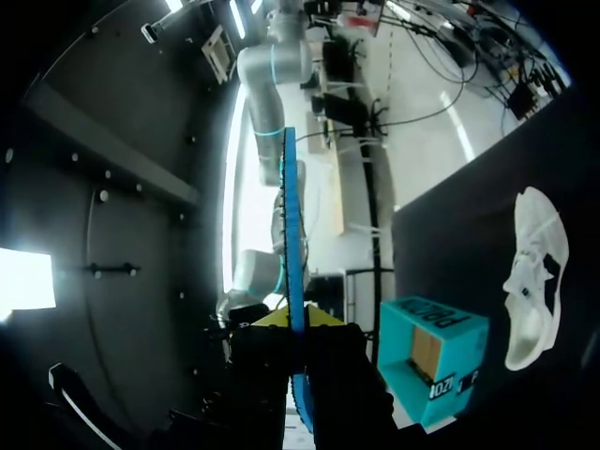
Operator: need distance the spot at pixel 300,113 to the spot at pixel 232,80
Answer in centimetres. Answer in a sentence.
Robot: The Euclidean distance from the spot at pixel 300,113 to the spot at pixel 232,80 measures 192.0 cm.
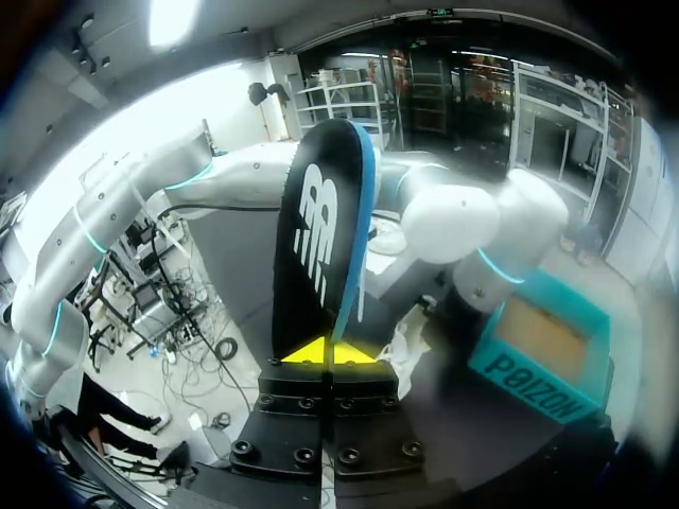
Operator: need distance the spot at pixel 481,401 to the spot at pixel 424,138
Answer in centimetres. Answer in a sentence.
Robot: The Euclidean distance from the spot at pixel 481,401 to the spot at pixel 424,138 measures 540.9 cm.
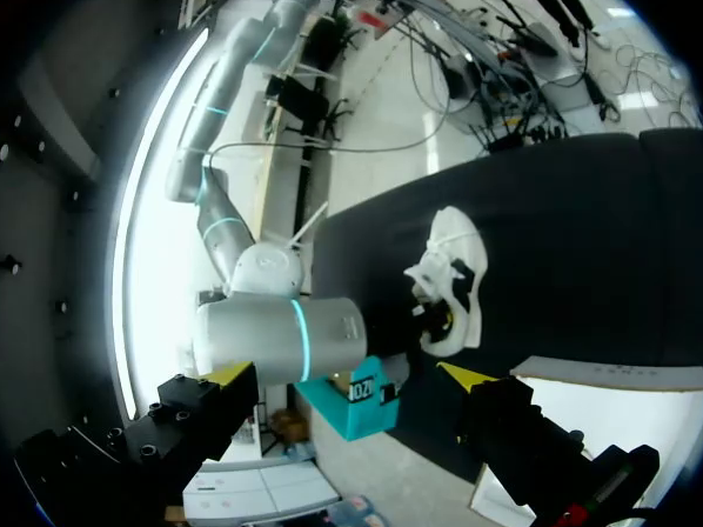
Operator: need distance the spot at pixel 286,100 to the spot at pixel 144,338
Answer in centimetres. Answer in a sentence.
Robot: The Euclidean distance from the spot at pixel 286,100 to the spot at pixel 144,338 measures 330.6 cm.
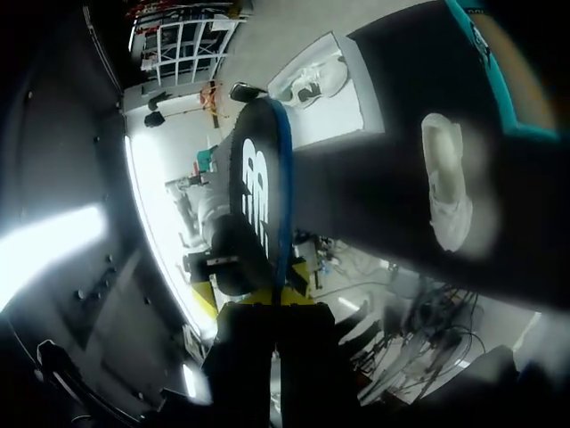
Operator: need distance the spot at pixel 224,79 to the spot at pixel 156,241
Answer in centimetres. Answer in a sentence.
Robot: The Euclidean distance from the spot at pixel 224,79 to the spot at pixel 156,241 measures 405.5 cm.
